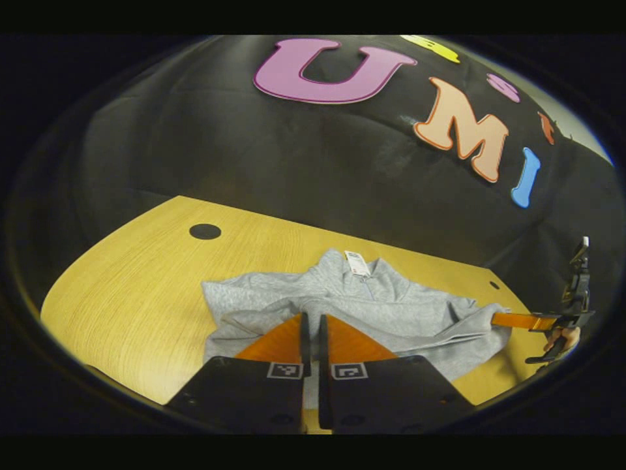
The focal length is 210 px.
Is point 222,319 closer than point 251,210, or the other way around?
point 222,319

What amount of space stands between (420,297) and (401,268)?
0.466 feet

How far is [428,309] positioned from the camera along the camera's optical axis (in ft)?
0.948

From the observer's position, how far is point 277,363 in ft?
0.225

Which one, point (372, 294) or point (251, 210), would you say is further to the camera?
point (251, 210)

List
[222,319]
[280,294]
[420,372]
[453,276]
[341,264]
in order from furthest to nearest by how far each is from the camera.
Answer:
[453,276]
[341,264]
[280,294]
[222,319]
[420,372]

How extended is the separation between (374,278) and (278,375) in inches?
12.45

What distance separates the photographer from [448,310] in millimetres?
298

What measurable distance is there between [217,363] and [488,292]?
767 mm

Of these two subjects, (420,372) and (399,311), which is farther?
(399,311)

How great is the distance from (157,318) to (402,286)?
36.3 cm

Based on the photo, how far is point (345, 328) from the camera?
115 mm

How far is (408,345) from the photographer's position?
0.192m

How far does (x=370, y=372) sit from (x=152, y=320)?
0.706 ft

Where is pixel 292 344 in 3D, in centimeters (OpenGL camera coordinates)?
(-1.1, -6.4, -9.3)

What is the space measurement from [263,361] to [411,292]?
0.326m

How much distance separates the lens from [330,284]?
30.5 centimetres

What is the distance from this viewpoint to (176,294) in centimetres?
20.1

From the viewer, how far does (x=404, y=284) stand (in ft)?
1.090

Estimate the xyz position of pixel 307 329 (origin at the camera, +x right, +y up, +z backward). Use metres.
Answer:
(-0.004, -0.064, -0.113)

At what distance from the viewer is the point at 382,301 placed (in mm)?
298

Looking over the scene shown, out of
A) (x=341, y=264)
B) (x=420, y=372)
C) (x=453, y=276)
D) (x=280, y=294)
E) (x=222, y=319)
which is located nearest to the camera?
(x=420, y=372)

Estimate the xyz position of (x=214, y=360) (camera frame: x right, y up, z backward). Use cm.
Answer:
(-4.2, -5.9, -6.5)
